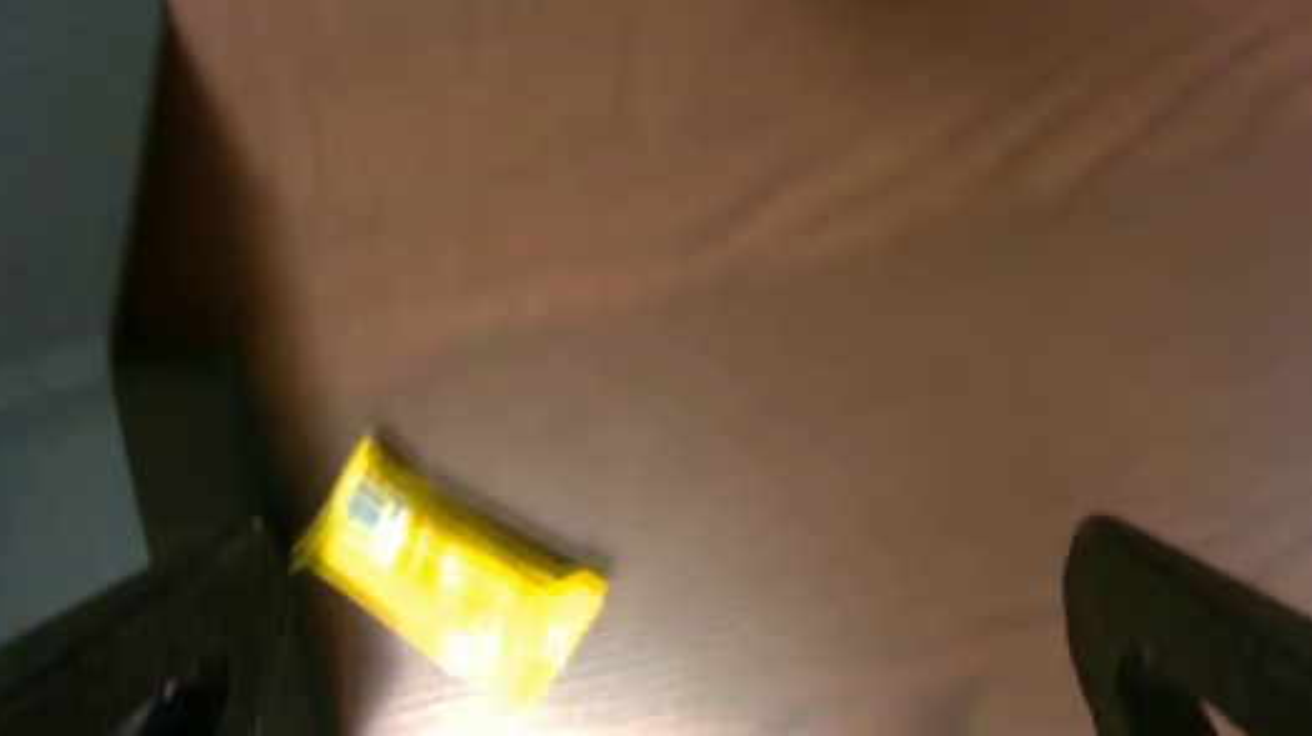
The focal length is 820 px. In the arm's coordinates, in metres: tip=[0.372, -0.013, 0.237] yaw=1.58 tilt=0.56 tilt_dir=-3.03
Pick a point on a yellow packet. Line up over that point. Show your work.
Yellow packet: at (494, 607)
Going straight down, the gripper lands at: (700, 442)
Error right in the picture: about -0.082 m
Error up in the picture: about -0.064 m
Picture right, in the arm's axes = (cos(yaw), sin(yaw)) = (cos(1.58), sin(1.58)) = (-0.009, 1.000)
Picture up, in the arm's axes = (-sin(yaw), cos(yaw)) = (-1.000, -0.009)
Move = error right * picture right + error up * picture up = -0.082 * (-0.009, 1.000) + (-0.064) * (-1.000, -0.009) = (0.065, -0.081) m
New position = tip + move = (0.372, -0.013) + (0.065, -0.081) = (0.437, -0.094) m
Length of the move = sqrt(0.065^2 + (-0.081)^2) = 0.104 m
Lined up already (within 0.02 m)? 0.104 >= 0.02, so no
